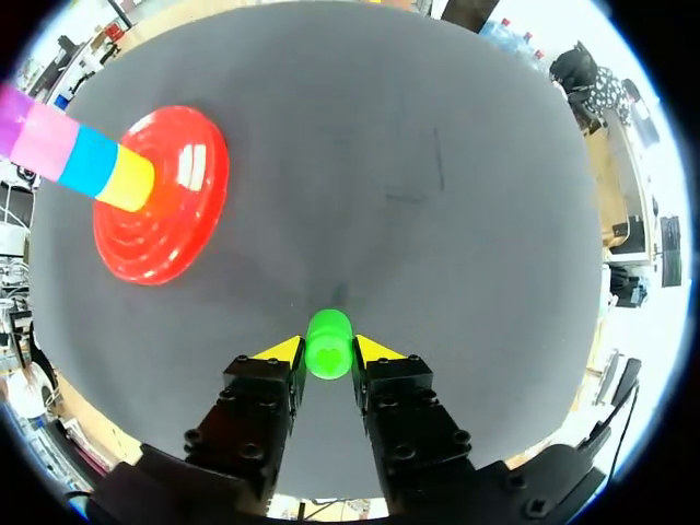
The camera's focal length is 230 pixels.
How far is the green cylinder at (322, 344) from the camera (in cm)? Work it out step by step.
Actual span ~ 2.3 cm
Edge pixels: (305, 344), (351, 344)
Span in pixels = 351 - 305 = 46 px
Distance from the camera = focal length * actual span / span in pixels = 230 * 2.3 / 46 = 11.5 cm
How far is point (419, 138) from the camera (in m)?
0.176
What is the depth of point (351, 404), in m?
0.167
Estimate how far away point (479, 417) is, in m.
0.171
